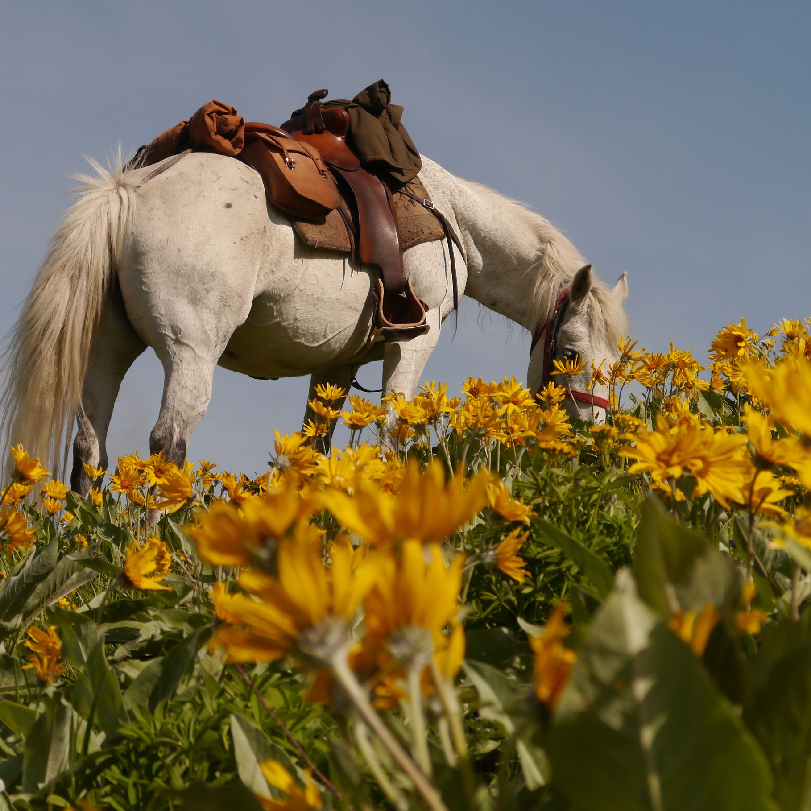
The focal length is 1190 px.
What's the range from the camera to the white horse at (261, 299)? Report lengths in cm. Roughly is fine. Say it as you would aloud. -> three hundred seventy-two centimetres
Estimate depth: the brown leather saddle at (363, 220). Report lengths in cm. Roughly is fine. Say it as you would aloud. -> three hundred ninety-one centimetres
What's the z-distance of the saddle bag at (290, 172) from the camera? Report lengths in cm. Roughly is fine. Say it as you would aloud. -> three hundred sixty-seven centimetres
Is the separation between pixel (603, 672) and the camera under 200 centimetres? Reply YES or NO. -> YES
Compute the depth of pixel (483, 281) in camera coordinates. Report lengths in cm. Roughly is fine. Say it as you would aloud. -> five hundred four centimetres
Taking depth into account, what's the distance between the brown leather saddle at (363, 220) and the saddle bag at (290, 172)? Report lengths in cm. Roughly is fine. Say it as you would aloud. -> thirty-five centimetres
